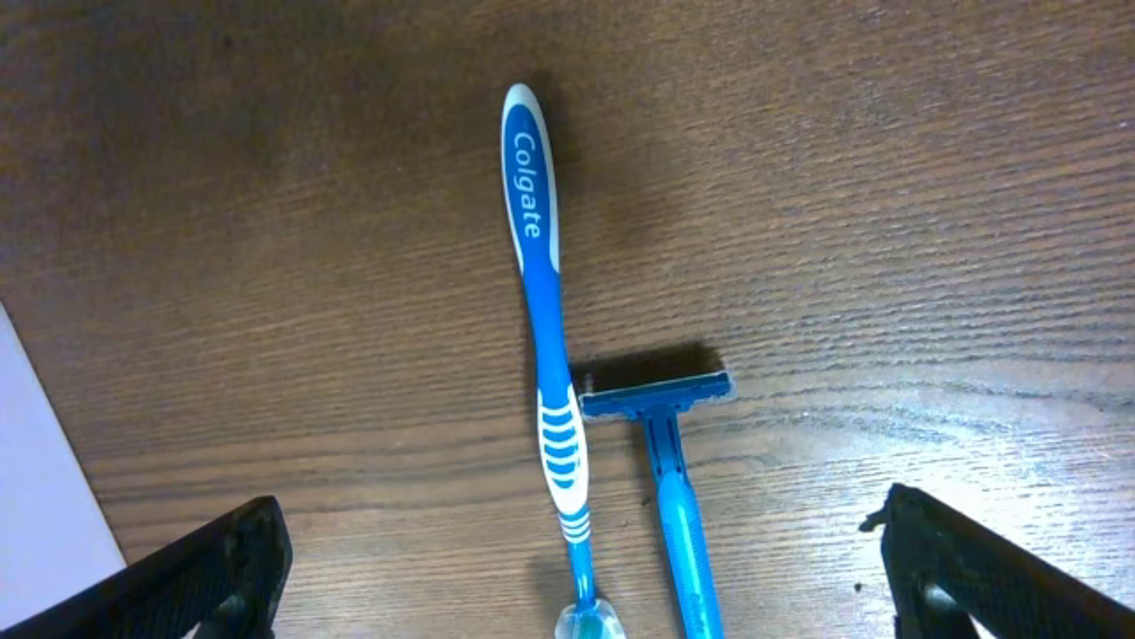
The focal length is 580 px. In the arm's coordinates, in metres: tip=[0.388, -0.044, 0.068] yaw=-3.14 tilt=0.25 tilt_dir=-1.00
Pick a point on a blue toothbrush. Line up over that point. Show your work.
Blue toothbrush: at (570, 473)
Where the gripper would land: (595, 393)
Offset right in the image ≈ -0.006 m
Offset up in the image ≈ -0.024 m
Image right, in the arm's axes = (cos(yaw), sin(yaw)) = (cos(-3.14), sin(-3.14)) = (-1.000, -0.002)
Image up, in the arm's axes = (-sin(yaw), cos(yaw)) = (0.002, -1.000)
Move = offset right × image right + offset up × image up = -0.006 × (-1.000, -0.002) + (-0.024) × (0.002, -1.000) = (0.006, 0.024) m
Target = tip + move = (0.388, -0.044) + (0.006, 0.024) = (0.394, -0.020) m
Length of the move = √(0.006² + 0.024²) = 0.025 m
Lined up already (within 0.02 m)? 0.025 ≥ 0.02, so no
